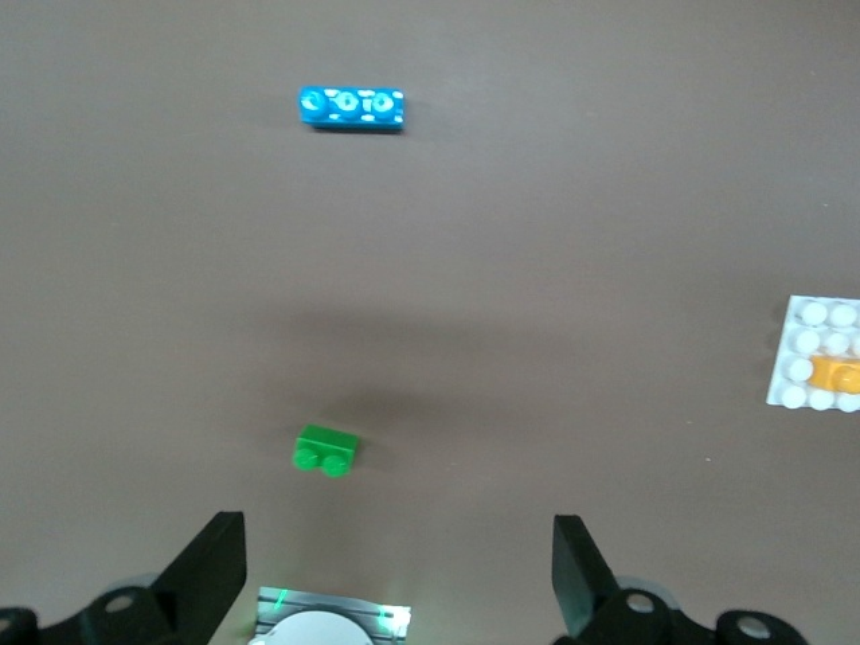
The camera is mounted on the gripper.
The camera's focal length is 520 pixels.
The block at 327,108 sideways from the fingers: how far, in cm? left by 8.9
State the up/down offset of the block at 327,108 from the gripper's pointing line in the tool frame. [cm] up by 23.7
How far ahead of the fingertips, in the direction they point, is the block at 327,108, in cm? Digits only. 33.7
